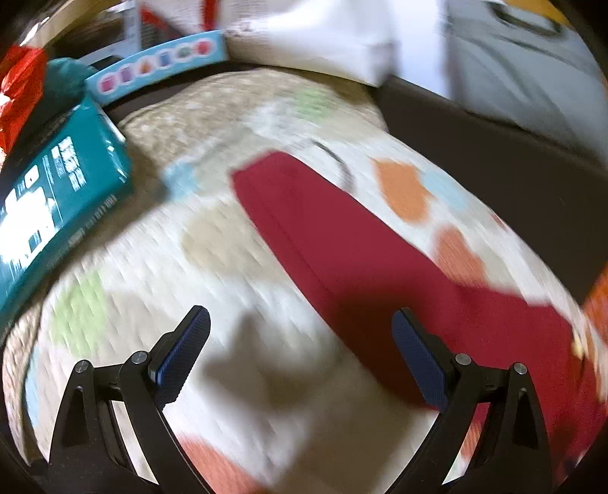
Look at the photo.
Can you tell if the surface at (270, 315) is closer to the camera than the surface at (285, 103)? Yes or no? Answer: yes
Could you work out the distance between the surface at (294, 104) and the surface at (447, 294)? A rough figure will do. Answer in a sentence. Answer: The surface at (294, 104) and the surface at (447, 294) are 332 millimetres apart.
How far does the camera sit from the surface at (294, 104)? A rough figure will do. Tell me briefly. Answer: The scene depth at the surface at (294, 104) is 316 millimetres.
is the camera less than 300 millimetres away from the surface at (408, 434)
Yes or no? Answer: yes
